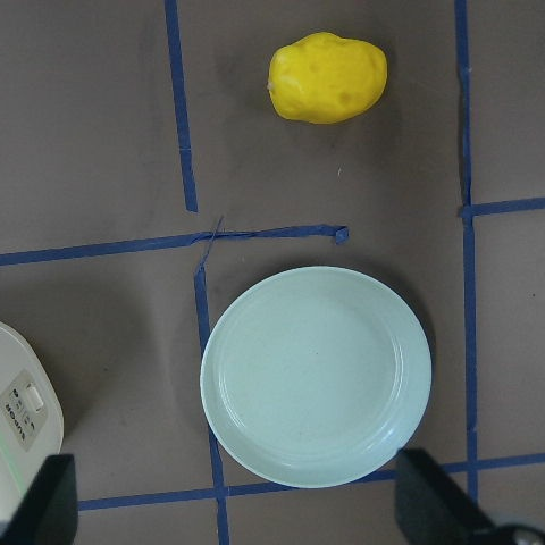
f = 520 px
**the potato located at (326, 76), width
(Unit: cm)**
9.0

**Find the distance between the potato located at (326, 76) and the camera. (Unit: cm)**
38.5

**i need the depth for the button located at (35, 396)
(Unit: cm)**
40.3

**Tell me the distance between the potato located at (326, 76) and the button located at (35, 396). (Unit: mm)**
325

